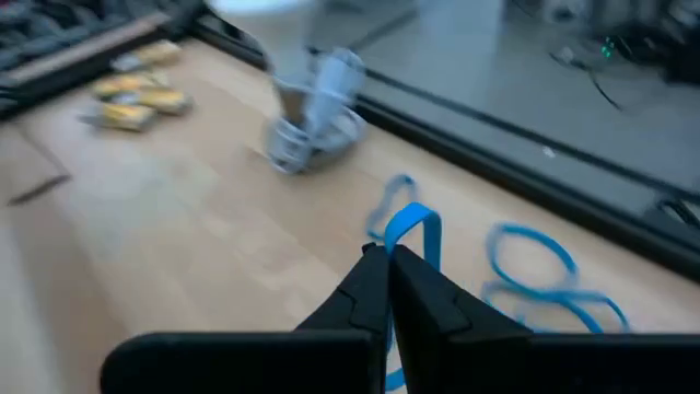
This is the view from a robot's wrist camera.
### Find the depth of point x=622, y=105. A rough figure will do. Write numbers in words.
One hundred fifty-four centimetres

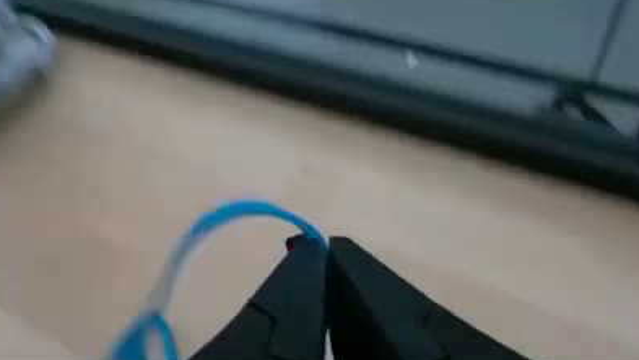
### Find the depth of point x=26, y=344. A rough figure will do. Write numbers in words.
Twenty centimetres

